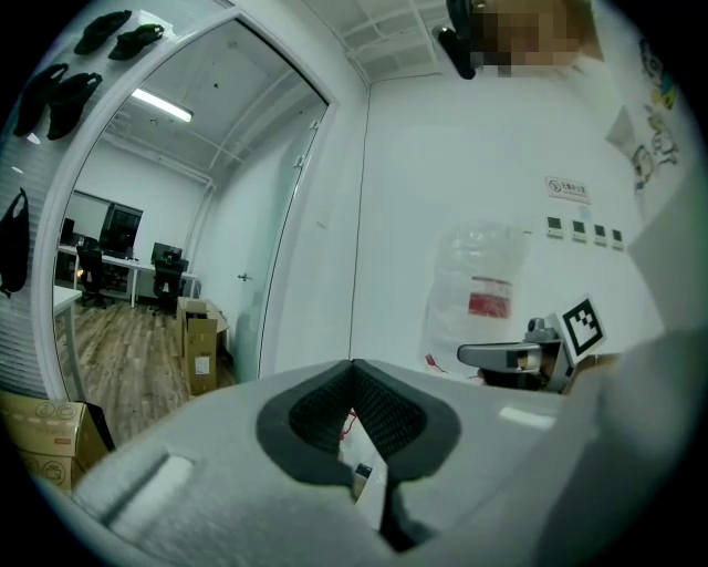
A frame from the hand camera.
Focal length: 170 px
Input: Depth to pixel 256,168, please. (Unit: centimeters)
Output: around 203.3 cm
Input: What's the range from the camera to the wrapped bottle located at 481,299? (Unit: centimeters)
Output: around 36.4 cm
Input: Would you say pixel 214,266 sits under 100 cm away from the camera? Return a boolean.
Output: false
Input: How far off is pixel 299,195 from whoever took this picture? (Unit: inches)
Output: around 31.2 in
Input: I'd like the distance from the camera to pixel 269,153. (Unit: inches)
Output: around 75.6 in
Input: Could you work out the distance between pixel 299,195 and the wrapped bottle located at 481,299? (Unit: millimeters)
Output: around 896 mm
